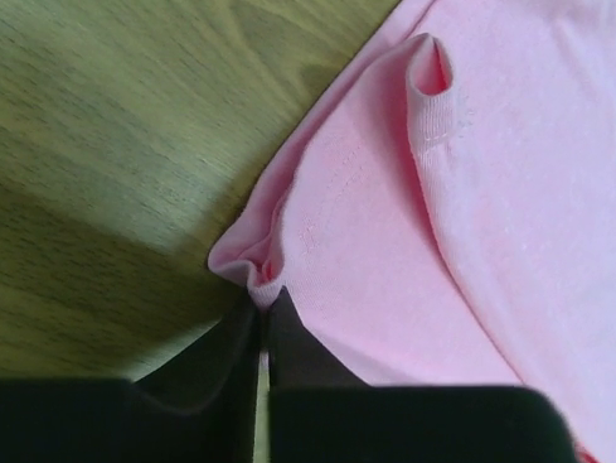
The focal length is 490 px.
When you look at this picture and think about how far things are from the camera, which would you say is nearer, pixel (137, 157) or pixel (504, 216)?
pixel (137, 157)

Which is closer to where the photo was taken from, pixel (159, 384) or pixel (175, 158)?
pixel (159, 384)

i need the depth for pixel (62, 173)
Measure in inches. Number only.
4.5

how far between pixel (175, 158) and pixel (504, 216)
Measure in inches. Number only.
5.8

